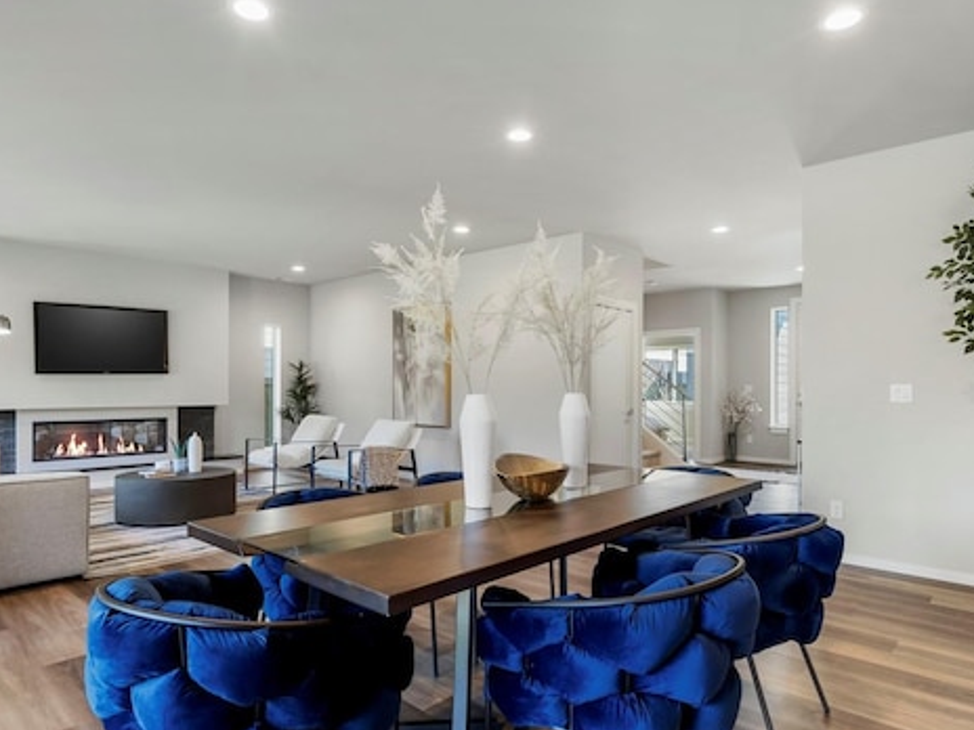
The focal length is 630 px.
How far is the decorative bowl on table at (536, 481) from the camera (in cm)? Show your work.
Edge pixels: (494, 462), (565, 478)
True size ~ 24.3 cm
Apparent size = sqrt((565 - 494)**2 + (478 - 462)**2) = 73 px
Depth = focal length * true size / apparent size = 630 * 24.3 / 73 = 209.7 cm
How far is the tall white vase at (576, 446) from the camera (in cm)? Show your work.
Edge pixels: (574, 392), (574, 489)
True size ~ 39.3 cm
Apparent size = 489 - 392 = 97 px
Depth = focal length * true size / apparent size = 630 * 39.3 / 97 = 255.2 cm
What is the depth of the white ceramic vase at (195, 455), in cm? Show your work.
Edge pixels: (194, 432), (195, 473)
True size ~ 35.3 cm
Apparent size = sqrt((195 - 194)**2 + (473 - 432)**2) = 41 px
Depth = focal length * true size / apparent size = 630 * 35.3 / 41 = 542.4 cm
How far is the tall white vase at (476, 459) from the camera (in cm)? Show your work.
Edge pixels: (476, 393), (476, 511)
True size ~ 39.4 cm
Apparent size = 511 - 393 = 118 px
Depth = focal length * true size / apparent size = 630 * 39.4 / 118 = 210.4 cm
